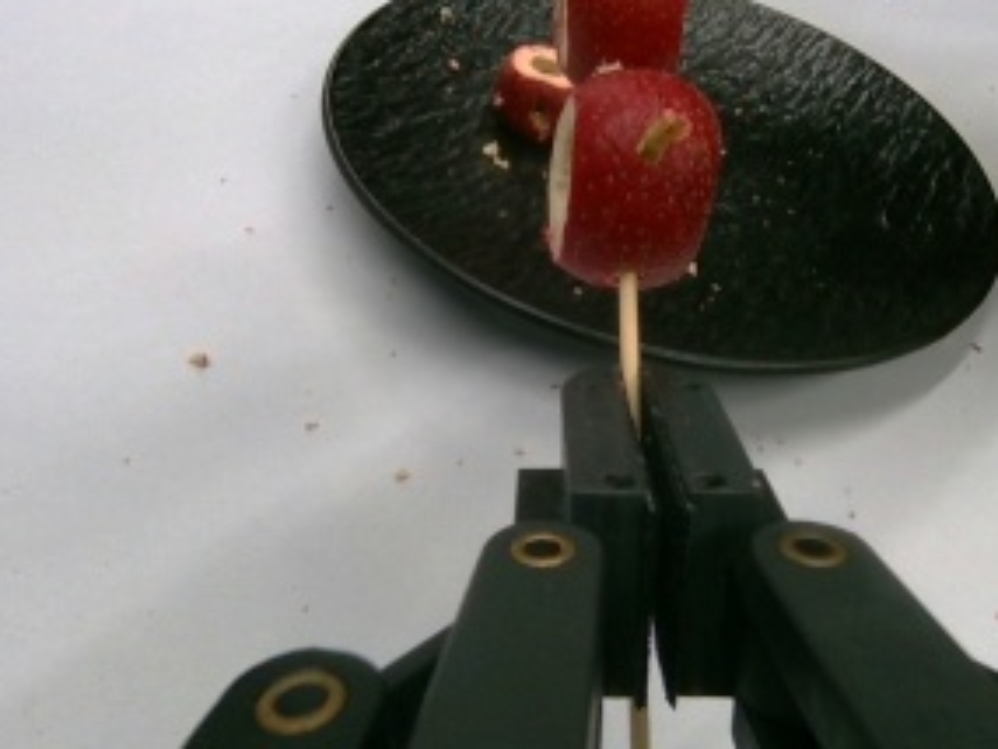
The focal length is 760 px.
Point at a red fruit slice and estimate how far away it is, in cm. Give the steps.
Position in the image: (635, 155)
Edges: (630, 270), (640, 71)
Size in the image = √((640 − 630)² + (270 − 71)²) = 199 px
Real size ≈ 2.4 cm
Depth = focal length × real size ÷ size in the image = 760 × 2.4 ÷ 199 = 9.2 cm
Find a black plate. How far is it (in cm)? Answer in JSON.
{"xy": [852, 253], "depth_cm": 22.2}
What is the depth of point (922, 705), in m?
0.051
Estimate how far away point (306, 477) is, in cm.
16.0
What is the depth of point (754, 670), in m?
0.072
